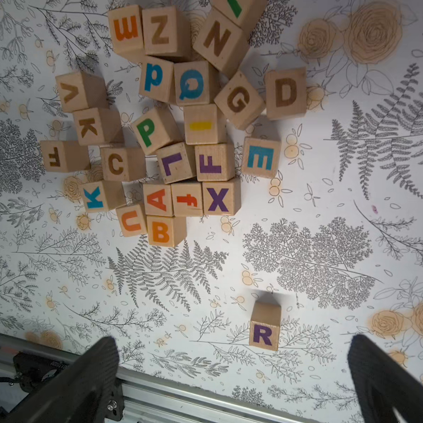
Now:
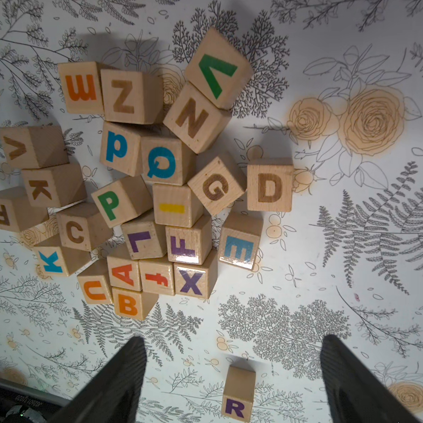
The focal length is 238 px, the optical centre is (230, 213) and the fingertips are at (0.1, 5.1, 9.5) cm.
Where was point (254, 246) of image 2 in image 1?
[274, 156]
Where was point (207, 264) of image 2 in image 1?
[232, 181]
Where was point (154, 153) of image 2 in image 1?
[185, 76]
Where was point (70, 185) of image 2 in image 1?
[112, 127]
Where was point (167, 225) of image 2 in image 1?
[196, 144]
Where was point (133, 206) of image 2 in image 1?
[167, 132]
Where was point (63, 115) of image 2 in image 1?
[107, 68]
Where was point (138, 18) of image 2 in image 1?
out of view
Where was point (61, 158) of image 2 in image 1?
[104, 105]
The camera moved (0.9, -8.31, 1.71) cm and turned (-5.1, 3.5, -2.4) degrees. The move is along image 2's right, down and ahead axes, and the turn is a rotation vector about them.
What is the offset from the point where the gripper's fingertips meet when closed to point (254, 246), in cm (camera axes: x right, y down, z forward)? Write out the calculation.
Match in image 1: (274, 156)
Lens distortion: small
Corrected for the turn = (274, 156) rotated by (5.1, -3.5, 2.4) degrees = (263, 135)
Shift in y = 135 - 246 = -111 px
Pixels from centre = 135 - 213 = -78 px
Depth = (focal length * move down - pixels from centre * move ahead) / shift = (238 * (-8.31) - (-78) * 1.71) / (-111) = (-1977.78 - (-133.38)) / (-111) = -1844.4 / (-111) = 16.6 cm
Right of the camera = (x - centre x) * depth / focal length = (254 - 230) * 16.6 / 238 = 1.7 cm
Down from the camera = (y - centre y) * depth / focal length = (246 - 213) * 16.6 / 238 = 2.3 cm
Offset = (right, down, depth) - fingertips = (1.7, 2.3, 16.6) - (0.1, 5.1, 9.5) = (1.6, -2.8, 7.1) cm
Between the fingers? no
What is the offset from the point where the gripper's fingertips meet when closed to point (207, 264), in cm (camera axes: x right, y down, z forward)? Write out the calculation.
Match in image 1: (232, 181)
Lens distortion: small
Corrected for the turn = (232, 181) rotated by (5.1, -3.5, 2.4) degrees = (219, 159)
Shift in y = 159 - 264 = -105 px
Pixels from centre = 159 - 213 = -54 px
Depth = (focal length * move down - pixels from centre * move ahead) / shift = (238 * (-8.31) - (-54) * 1.71) / (-105) = (-1977.78 - (-92.34)) / (-105) = -1885.44 / (-105) = 18.0 cm
Right of the camera: about -1.7 cm
Down from the camera: about 3.7 cm
Offset = (right, down, depth) - fingertips = (-1.7, 3.7, 18.0) - (0.1, 5.1, 9.5) = (-1.8, -1.4, 8.5) cm
Between the fingers? no
